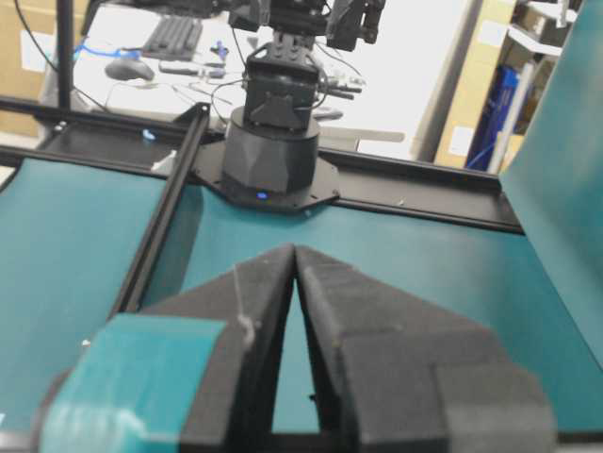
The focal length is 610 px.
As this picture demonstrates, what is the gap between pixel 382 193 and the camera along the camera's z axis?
92.1 centimetres

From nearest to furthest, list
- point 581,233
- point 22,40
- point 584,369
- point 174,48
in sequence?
point 584,369 < point 581,233 < point 174,48 < point 22,40

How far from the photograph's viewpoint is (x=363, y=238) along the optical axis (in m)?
0.80

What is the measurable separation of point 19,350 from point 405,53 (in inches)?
73.66

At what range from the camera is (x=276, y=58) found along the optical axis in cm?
72.6

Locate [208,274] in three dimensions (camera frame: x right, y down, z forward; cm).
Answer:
(-9.7, 4.2, 66.7)

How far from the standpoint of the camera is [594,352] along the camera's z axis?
65.6 centimetres

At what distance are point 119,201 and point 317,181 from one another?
277 mm

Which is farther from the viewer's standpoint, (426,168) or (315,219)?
(426,168)

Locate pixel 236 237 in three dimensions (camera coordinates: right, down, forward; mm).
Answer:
(-74, 2, 745)

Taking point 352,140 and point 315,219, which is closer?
point 315,219

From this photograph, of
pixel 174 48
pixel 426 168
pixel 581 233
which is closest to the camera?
pixel 581 233

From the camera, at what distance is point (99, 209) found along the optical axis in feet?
2.44

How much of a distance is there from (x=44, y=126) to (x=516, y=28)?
64.77 inches

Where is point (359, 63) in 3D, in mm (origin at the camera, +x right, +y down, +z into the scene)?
(187, -520, 1855)

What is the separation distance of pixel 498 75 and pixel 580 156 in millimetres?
1692

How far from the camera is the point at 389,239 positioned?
2.660 ft

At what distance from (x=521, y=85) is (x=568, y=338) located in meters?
1.48

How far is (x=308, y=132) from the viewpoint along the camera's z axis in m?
0.80

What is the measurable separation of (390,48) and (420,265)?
1527 millimetres

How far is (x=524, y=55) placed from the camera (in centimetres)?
228.7

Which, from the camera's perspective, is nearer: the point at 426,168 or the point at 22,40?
the point at 426,168

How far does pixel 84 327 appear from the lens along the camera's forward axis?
0.56 metres
